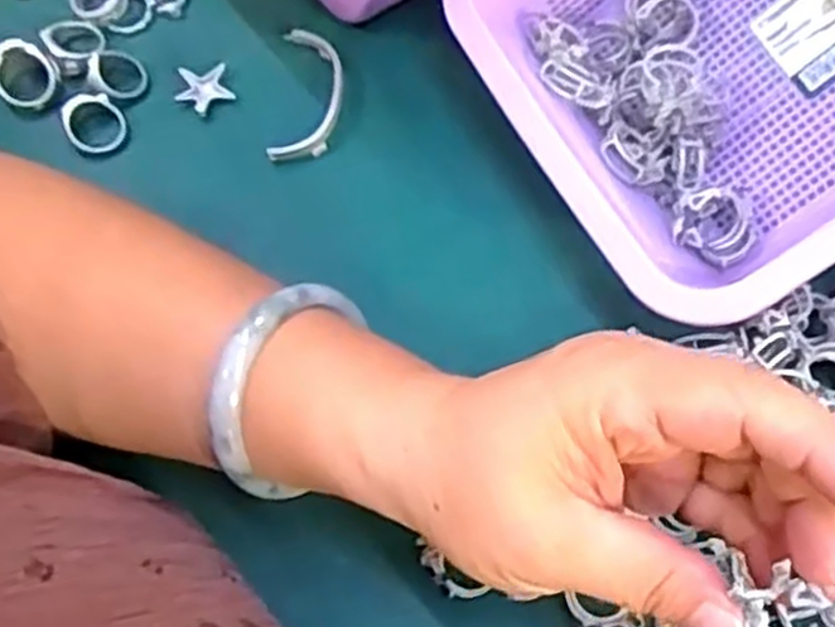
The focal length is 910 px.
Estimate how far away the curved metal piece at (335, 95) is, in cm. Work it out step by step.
Opposite edges: (309, 29), (289, 163)
Physical size ≈ 5.9 cm
Size in the image = sqrt((309 - 289)^2 + (163 - 29)^2) = 135 px
Distance = focal length * physical size / size in the image = 910 * 5.9 / 135 = 39.8 cm
